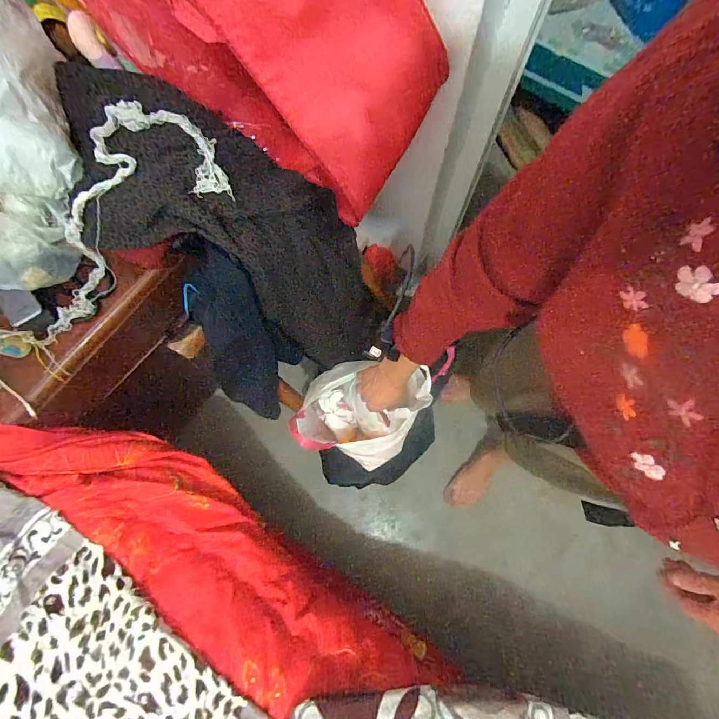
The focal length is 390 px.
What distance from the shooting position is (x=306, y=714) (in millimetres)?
586

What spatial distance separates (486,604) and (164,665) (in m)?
0.768

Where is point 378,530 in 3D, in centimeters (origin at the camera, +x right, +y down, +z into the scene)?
(5.4, 48.2, 110.8)

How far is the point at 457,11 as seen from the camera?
0.502 m

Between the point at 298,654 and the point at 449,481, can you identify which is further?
the point at 449,481

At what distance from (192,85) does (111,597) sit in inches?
36.83

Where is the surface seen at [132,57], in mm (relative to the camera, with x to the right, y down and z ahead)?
(-406, -540, 699)

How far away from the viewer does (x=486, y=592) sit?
103.9cm

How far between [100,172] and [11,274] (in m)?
0.222

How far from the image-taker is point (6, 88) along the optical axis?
0.526 meters

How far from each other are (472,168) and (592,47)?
1.917 feet

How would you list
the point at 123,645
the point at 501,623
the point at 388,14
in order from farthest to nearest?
the point at 501,623
the point at 123,645
the point at 388,14

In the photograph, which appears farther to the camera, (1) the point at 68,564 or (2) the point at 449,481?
(2) the point at 449,481

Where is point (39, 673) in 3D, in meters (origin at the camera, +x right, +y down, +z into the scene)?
(-0.506, 0.497, 0.620)

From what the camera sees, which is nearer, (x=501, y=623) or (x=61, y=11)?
(x=61, y=11)

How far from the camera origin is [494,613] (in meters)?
1.002

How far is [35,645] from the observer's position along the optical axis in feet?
2.061

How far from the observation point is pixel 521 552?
3.651 feet

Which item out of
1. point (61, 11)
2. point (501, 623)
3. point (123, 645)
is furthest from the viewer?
point (501, 623)

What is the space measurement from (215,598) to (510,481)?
0.889 metres

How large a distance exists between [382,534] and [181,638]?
22.99 inches

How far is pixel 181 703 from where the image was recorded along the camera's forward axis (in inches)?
23.52

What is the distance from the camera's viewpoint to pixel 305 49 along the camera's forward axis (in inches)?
19.59
